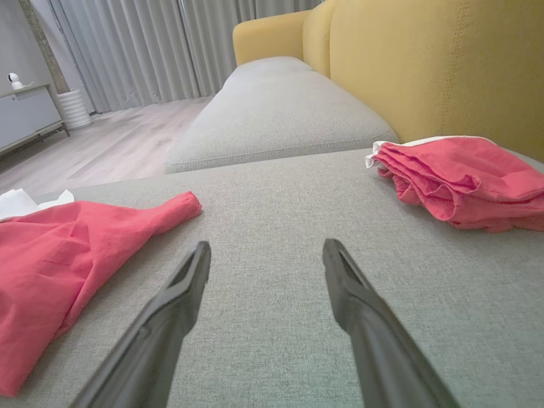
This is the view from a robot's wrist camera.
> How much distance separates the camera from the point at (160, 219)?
Roughly 267mm from the viewpoint.
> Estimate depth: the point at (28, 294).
180mm.
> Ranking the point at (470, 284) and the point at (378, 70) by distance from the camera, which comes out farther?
The farther one is the point at (378, 70).
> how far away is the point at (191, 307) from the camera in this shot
81mm from the camera.
